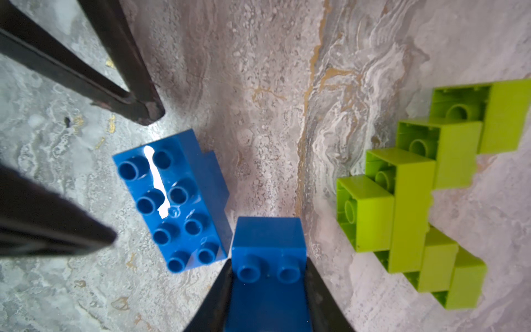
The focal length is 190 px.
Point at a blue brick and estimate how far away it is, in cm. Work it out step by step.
Location: (172, 176)
Endpoints: (158, 140), (203, 264)
Apparent span = √((203 − 158)² + (264 − 140)²) = 132 px
True span ≈ 5.9 cm
Distance = focal length × true span ÷ apparent span = 190 × 5.9 ÷ 132 = 8.5 cm
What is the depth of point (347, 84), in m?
0.11
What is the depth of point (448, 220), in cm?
13.8
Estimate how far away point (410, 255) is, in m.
0.11
